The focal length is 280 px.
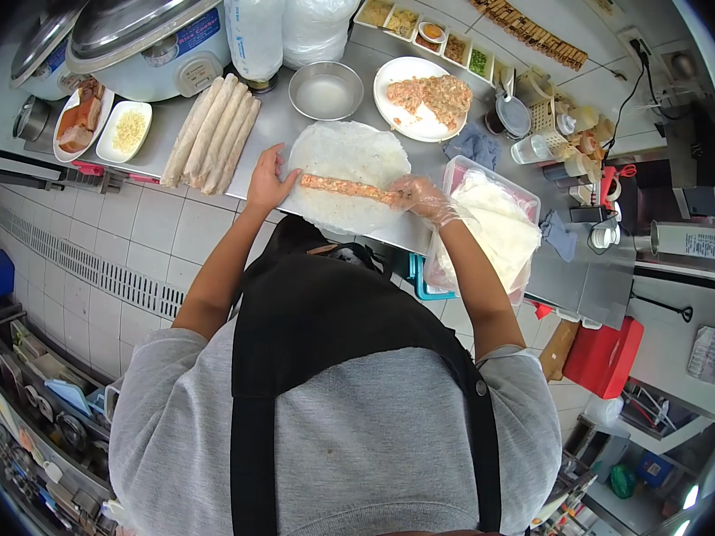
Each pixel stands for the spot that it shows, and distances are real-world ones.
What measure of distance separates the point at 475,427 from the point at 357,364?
0.116 meters

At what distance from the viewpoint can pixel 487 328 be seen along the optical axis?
0.372 metres

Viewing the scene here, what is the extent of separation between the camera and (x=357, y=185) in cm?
53.6

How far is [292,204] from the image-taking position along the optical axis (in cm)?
53.0

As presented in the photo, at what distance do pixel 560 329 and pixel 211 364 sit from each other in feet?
7.996

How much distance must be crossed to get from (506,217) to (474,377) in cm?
49.2

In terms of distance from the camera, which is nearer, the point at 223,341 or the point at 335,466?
the point at 335,466

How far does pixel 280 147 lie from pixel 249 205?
0.126 metres

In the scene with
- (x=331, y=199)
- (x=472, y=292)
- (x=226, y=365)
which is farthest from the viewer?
(x=331, y=199)

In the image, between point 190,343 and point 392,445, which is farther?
point 190,343

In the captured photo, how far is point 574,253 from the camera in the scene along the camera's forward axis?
27.15 inches

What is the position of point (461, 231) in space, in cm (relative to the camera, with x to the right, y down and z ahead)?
(18.3, -6.5, 45.7)

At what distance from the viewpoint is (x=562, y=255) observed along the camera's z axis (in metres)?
0.679

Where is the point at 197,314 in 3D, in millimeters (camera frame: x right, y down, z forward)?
(-210, 61, 315)

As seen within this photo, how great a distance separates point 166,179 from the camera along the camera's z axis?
1.356 ft

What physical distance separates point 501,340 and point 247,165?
0.557 meters

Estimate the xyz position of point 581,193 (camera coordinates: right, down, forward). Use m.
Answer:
(0.715, -0.240, 0.637)

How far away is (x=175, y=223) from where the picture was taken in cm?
115.8

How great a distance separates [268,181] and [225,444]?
427 mm

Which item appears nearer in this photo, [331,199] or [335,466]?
[335,466]

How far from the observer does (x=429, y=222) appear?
20.09 inches

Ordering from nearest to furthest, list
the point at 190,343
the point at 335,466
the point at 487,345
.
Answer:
1. the point at 335,466
2. the point at 190,343
3. the point at 487,345

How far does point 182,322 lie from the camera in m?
0.299
